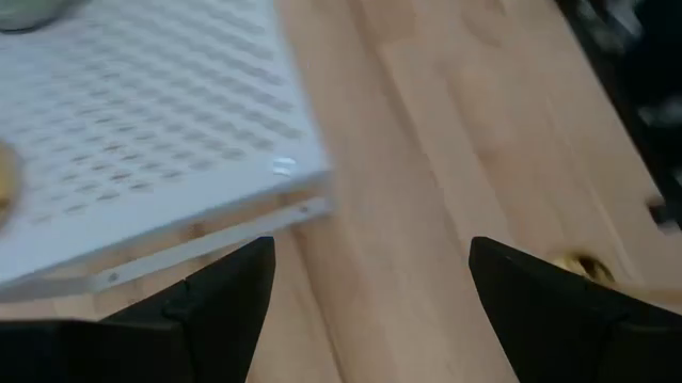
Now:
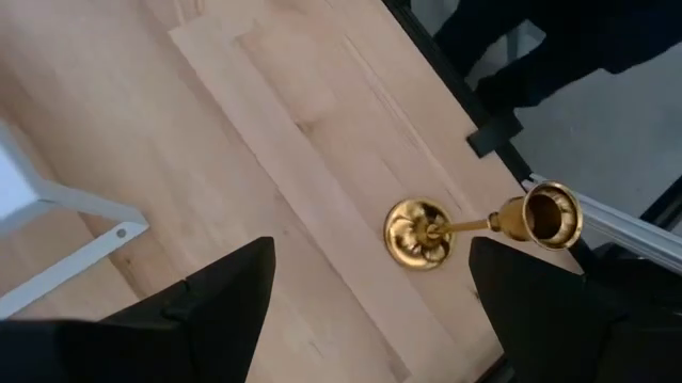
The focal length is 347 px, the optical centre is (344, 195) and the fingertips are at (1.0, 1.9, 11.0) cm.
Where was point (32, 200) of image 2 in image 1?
[326, 167]
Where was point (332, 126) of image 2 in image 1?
[508, 161]
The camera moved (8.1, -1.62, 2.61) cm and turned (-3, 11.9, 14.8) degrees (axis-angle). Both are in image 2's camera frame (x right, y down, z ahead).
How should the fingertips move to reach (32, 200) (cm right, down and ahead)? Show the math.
Same point in image 1: (326, 167)
Lens distortion: small
Without the rotation = (326, 167) rotated by (3, -11.9, -14.8) degrees = (243, 163)
Parallax in x = 243 - 32 = 211 px
Pixels from centre = 243 - 344 = -101 px
Depth = (focal length × move right - pixels from centre × move ahead) / parallax = (347 × 8.1 - (-101) × 2.61) / 211 = (2810.7 - (-263.61)) / 211 = 3074.31 / 211 = 14.6 cm
Right of the camera ≈ -13.3 cm
Down from the camera ≈ 0.2 cm
Offset = (right, down, depth) - fingertips = (-13.3, 0.2, 14.6) - (1.0, 1.9, 11.0) = (-14.3, -1.7, 3.6) cm
Between the fingers? no
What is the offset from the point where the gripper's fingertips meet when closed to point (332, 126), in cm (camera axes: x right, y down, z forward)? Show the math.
Same point in image 1: (508, 161)
Lens distortion: small
Without the rotation = (508, 161) rotated by (3, -11.9, -14.8) degrees = (413, 116)
Parallax in x = 413 - 332 = 81 px
Pixels from centre = 413 - 344 = 69 px
Depth = (focal length × move right - pixels from centre × move ahead) / parallax = (347 × 8.1 - 69 × 2.61) / 81 = (2810.7 - 180.09) / 81 = 2630.61 / 81 = 32.5 cm
Right of the camera = (x - centre x) × depth / focal length = (332 - 344) × 32.5 / 347 = -1.1 cm
Down from the camera = (y - centre y) × depth / focal length = (126 - 195) × 32.5 / 347 = -6.5 cm
Offset = (right, down, depth) - fingertips = (-1.1, -6.5, 32.5) - (1.0, 1.9, 11.0) = (-2.1, -8.4, 21.5) cm
Between the fingers? no
